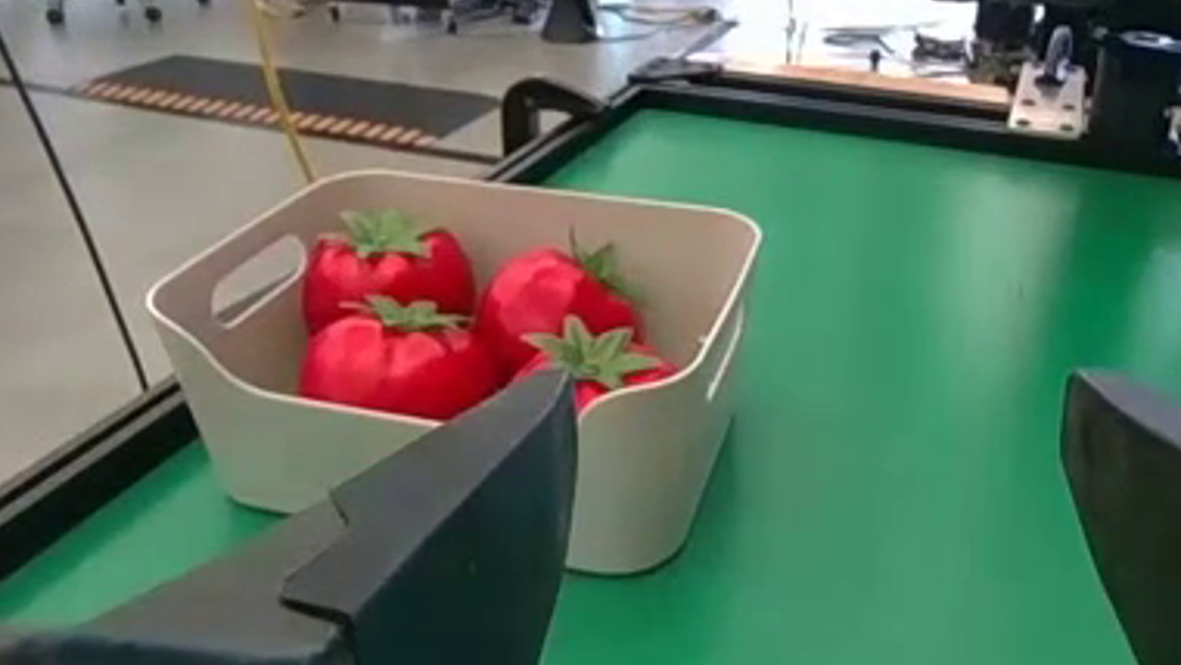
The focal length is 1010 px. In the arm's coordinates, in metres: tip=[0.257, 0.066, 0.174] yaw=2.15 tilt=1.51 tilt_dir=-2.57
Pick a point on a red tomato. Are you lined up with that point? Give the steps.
Red tomato: at (396, 259)
Going straight down, the gripper lands: below the picture
Gap right in the picture ~ -0.146 m
Gap up in the picture ~ 0.274 m
Picture right, in the arm's axes = (cos(yaw), sin(yaw)) = (cos(2.15), sin(2.15)) = (-0.547, 0.837)
Picture up, in the arm's axes = (-sin(yaw), cos(yaw)) = (-0.837, -0.547)
Move = gap right * picture right + gap up * picture up = -0.146 * (-0.547, 0.837) + 0.274 * (-0.837, -0.547) = (-0.149, -0.272) m
Goal = tip + move = (0.257, 0.066) + (-0.149, -0.272) = (0.108, -0.206) m
Distance to move = sqrt((-0.149)**2 + (-0.272)**2) = 0.310 m
Lined up (within 0.02 m)? 0.310 >= 0.02, so no
